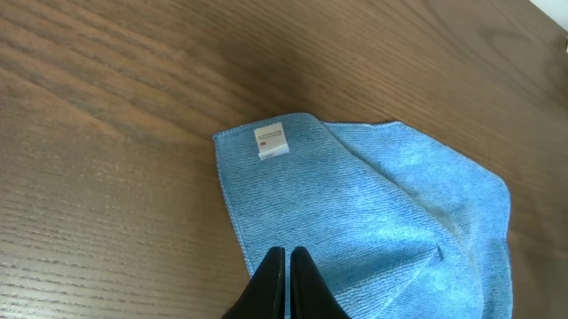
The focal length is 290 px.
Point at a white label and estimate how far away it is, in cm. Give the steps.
Location: (271, 137)
Edge pixels: (266, 126), (275, 156)
Apparent size = √((275 − 266)² + (156 − 126)²) = 31 px
True size ≈ 2.3 cm
Depth = focal length × true size ÷ apparent size = 290 × 2.3 ÷ 31 = 21.5 cm
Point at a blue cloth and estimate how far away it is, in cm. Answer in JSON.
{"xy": [374, 196], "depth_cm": 21.5}
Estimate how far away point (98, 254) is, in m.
0.16
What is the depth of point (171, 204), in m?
0.18
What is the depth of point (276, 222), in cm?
20.2
